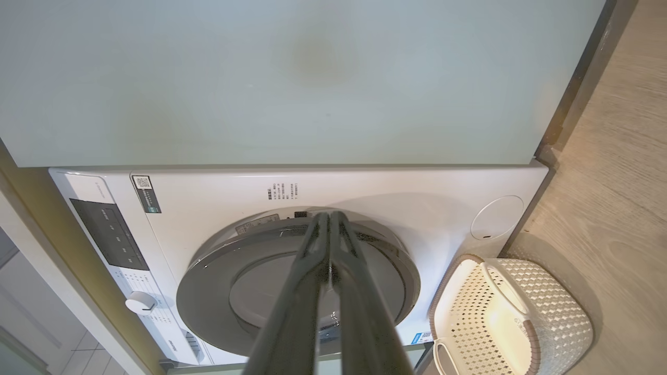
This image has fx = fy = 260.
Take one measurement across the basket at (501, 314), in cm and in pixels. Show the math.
Actual size ≈ 30.5 cm
Edges: (430, 314), (585, 314)
Apparent size = 585 - 430 = 155 px
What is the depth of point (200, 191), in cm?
36.7
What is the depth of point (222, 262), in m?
0.408
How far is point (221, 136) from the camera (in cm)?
32.9
